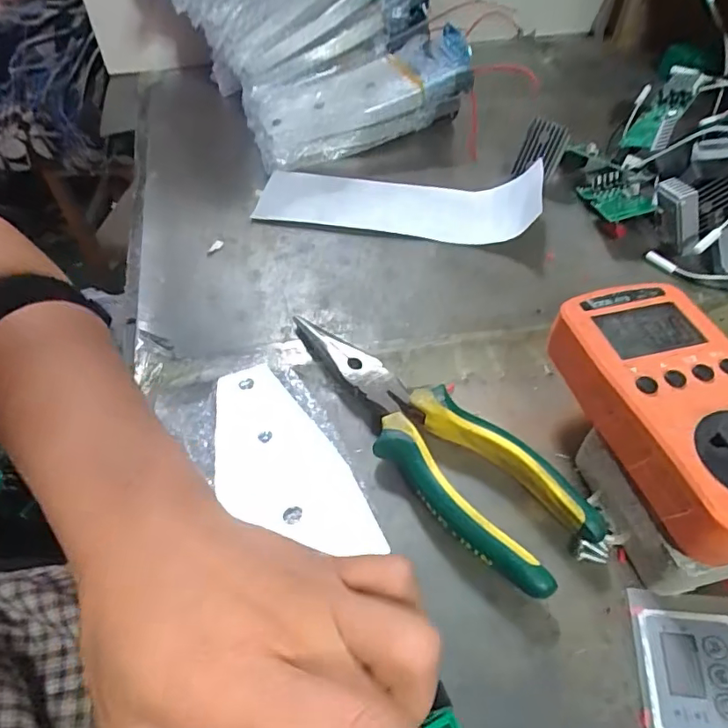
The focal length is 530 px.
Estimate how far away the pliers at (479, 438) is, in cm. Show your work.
Edges: (293, 316), (590, 558)
Physical size across the view ≈ 19.8 cm
Apparent size = √((590 − 293)² + (558 − 316)²) = 383 px
Distance from the camera = focal length × physical size ÷ apparent size = 530 × 19.8 ÷ 383 = 27.4 cm
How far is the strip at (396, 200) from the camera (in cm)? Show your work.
Edges: (250, 215), (543, 202)
Physical size across the view ≈ 21.9 cm
Apparent size = √((543 − 250)² + (215 − 202)²) = 293 px
Distance from the camera = focal length × physical size ÷ apparent size = 530 × 21.9 ÷ 293 = 39.6 cm
